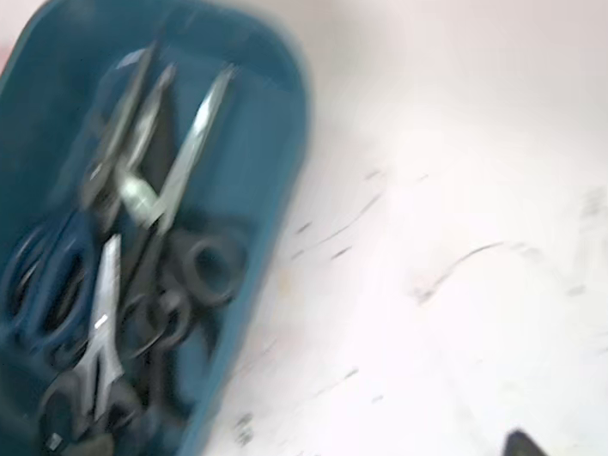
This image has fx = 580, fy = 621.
Question: Taking 7 inches as the threshold, is the spot at pixel (409, 378) beyond it from the camera?
Answer: Yes.

Question: Taking 9.1 inches as the threshold, is the spot at pixel (600, 260) beyond it from the camera?
Answer: Yes.

Question: Taking 7.4 inches as the threshold, is the spot at pixel (186, 150) beyond it from the camera?
Answer: Yes.

